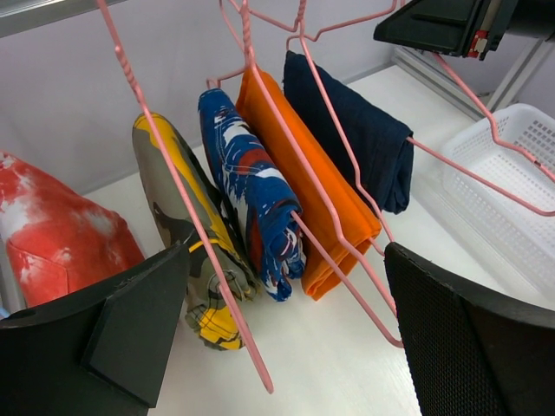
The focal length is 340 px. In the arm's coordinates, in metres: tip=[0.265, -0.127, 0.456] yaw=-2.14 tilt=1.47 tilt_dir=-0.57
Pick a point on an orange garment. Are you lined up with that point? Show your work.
Orange garment: pixel (359, 223)
Going straight down, the gripper lands at: (286, 383)
Offset right in the picture ≈ 0.073 m
Offset up in the picture ≈ 0.109 m
Picture right, in the arm's axes = (cos(yaw), sin(yaw)) = (cos(-2.14), sin(-2.14)) = (-0.539, -0.842)
Picture up, in the arm's axes = (-sin(yaw), cos(yaw)) = (0.842, -0.539)
Move = offset right × picture right + offset up × picture up = 0.073 × (-0.539, -0.842) + 0.109 × (0.842, -0.539) = (0.052, -0.120) m
Target = tip + move = (0.265, -0.127) + (0.052, -0.120) = (0.317, -0.247) m
Distance to move = √(0.052² + (-0.120)²) = 0.131 m
Lined up (within 0.02 m)? 0.131 ≥ 0.02, so no
